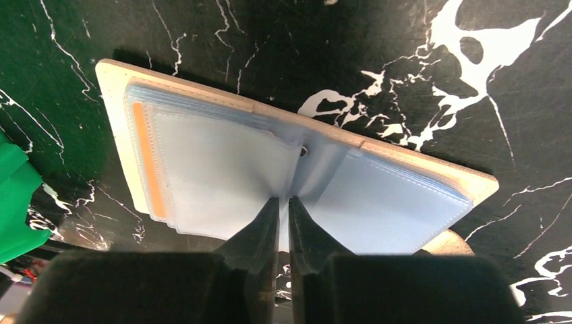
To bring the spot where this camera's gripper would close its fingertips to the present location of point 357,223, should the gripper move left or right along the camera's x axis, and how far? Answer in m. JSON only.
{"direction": "right", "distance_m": 0.036}

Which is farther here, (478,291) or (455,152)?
(455,152)

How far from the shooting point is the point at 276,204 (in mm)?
131

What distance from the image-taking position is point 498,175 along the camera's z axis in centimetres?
11.5

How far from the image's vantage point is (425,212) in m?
0.126

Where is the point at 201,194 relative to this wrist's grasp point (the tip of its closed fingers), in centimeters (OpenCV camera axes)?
(-4.2, -0.4, 0.1)

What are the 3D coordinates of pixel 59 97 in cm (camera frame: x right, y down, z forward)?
(-10.0, -3.0, 12.7)

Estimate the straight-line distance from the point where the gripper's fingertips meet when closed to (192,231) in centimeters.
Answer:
6.8

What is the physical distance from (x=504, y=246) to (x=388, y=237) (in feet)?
0.199

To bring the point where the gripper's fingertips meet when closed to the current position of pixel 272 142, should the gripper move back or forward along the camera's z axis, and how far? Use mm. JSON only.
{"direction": "back", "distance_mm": 34}

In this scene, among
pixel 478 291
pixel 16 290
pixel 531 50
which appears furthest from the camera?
pixel 16 290

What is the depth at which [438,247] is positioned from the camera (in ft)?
0.513

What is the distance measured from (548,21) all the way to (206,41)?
0.097m

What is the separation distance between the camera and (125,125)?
125 mm

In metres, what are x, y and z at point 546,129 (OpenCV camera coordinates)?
(0.087, -0.012, 0.097)

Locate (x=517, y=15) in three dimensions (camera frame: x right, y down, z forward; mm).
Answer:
(61, -39, 76)

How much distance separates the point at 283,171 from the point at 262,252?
5.1cm

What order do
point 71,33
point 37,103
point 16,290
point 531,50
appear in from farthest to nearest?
point 16,290, point 37,103, point 71,33, point 531,50

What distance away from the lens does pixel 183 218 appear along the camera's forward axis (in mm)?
171

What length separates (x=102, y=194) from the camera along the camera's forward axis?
183mm

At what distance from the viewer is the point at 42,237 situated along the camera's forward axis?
0.579ft

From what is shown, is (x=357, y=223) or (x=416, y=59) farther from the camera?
(x=357, y=223)

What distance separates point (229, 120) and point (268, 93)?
0.019 m

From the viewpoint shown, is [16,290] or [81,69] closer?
[81,69]

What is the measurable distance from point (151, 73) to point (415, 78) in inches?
3.59

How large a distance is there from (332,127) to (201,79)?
0.171ft

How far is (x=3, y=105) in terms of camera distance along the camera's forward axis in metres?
0.138
